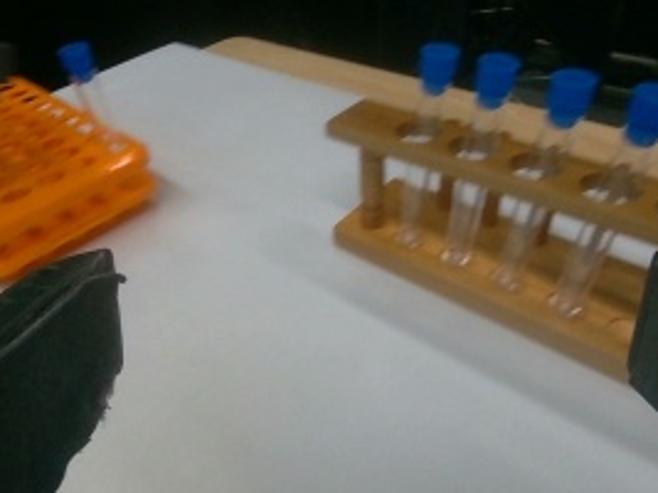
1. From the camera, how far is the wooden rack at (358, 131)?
About 0.269 meters.
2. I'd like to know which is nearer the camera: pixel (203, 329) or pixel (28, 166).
Pixel (203, 329) is closer to the camera.
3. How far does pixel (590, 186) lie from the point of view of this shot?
It's about 0.229 meters away.
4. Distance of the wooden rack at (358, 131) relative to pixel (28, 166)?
About 0.222 meters, straight-line.
